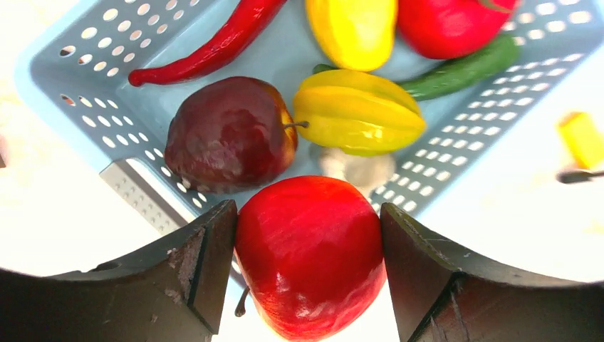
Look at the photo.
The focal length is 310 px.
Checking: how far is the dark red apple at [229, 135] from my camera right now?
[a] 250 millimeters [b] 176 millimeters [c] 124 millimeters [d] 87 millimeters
[b]
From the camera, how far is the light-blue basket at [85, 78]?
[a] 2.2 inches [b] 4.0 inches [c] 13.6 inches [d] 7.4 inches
[d]
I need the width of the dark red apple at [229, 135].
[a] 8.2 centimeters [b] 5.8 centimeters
[a]
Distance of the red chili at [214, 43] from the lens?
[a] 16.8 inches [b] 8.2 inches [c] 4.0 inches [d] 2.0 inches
[b]
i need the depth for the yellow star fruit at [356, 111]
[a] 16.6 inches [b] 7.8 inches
[b]
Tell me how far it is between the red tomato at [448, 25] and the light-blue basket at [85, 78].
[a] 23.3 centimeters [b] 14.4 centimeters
[a]
